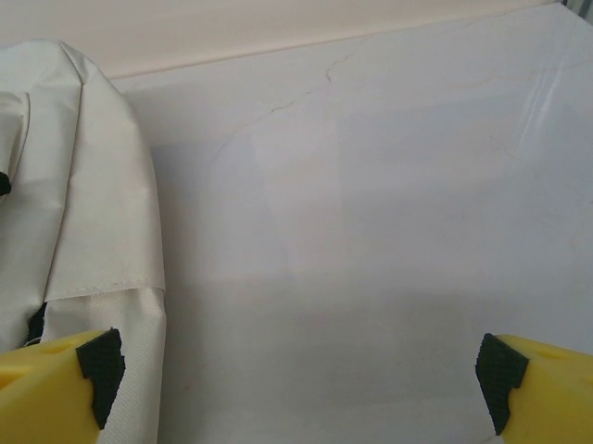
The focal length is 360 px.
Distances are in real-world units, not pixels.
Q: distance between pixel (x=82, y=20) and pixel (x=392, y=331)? 0.459 meters
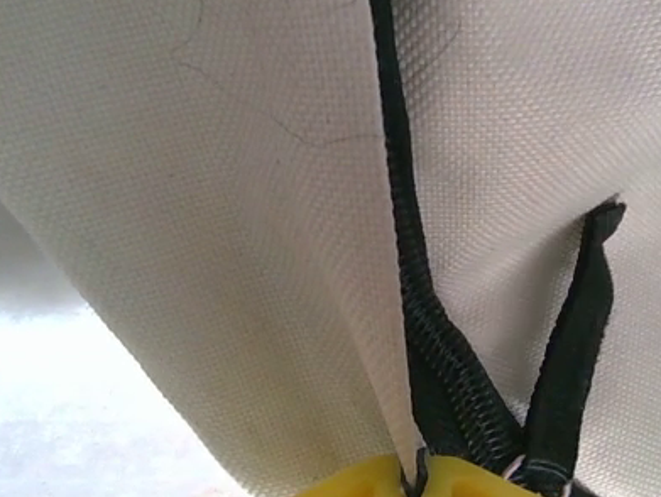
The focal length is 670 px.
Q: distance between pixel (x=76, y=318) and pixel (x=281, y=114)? 0.056 meters
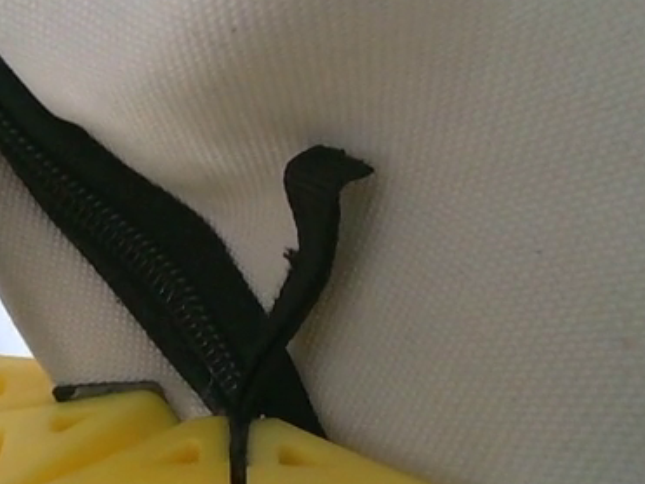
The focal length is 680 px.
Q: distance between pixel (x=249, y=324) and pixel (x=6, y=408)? 0.039 meters
